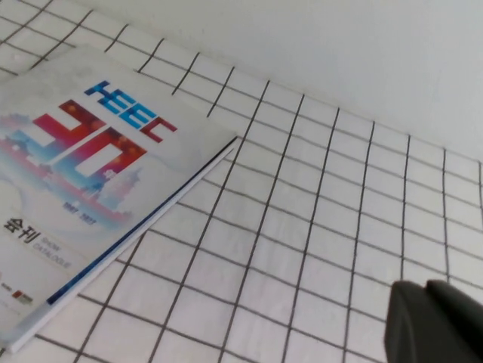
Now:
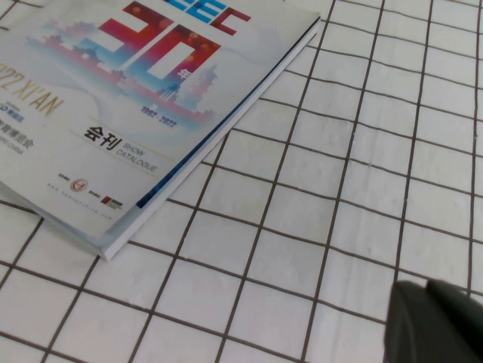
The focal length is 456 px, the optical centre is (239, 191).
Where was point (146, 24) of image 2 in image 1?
[79, 123]
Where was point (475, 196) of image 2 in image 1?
[351, 309]
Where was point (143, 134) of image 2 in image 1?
[63, 229]
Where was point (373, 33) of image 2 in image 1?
[280, 154]
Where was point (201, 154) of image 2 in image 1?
[116, 253]
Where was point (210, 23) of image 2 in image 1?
[140, 129]
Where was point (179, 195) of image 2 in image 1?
[90, 291]
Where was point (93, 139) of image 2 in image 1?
[12, 231]
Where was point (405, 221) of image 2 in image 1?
[291, 329]
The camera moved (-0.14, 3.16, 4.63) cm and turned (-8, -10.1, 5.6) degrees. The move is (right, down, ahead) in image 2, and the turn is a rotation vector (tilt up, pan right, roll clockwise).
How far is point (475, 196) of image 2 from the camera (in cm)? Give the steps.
Match in image 1: (351, 309)
Lens distortion: small
Corrected for the turn = (351, 309) rotated by (8, 10.1, -5.6) degrees = (446, 232)
Parallax in y = 232 - 196 = 36 px
Pixels from centre = 232 - 191 = 41 px
Depth = (focal length * move down - pixels from centre * move ahead) / parallax = (456 * 3.16 - 41 * 4.63) / 36 = (1440.96 - 189.83) / 36 = 1251.13 / 36 = 34.8 cm
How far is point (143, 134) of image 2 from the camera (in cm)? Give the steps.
Match in image 1: (63, 229)
Lens distortion: small
Corrected for the turn = (63, 229) rotated by (8, 10.1, -5.6) degrees = (152, 177)
Parallax in y = 177 - 134 = 43 px
Pixels from centre = 177 - 191 = -14 px
Depth = (focal length * move down - pixels from centre * move ahead) / parallax = (456 * 3.16 - (-14) * 4.63) / 43 = (1440.96 - (-64.82)) / 43 = 1505.78 / 43 = 35.0 cm
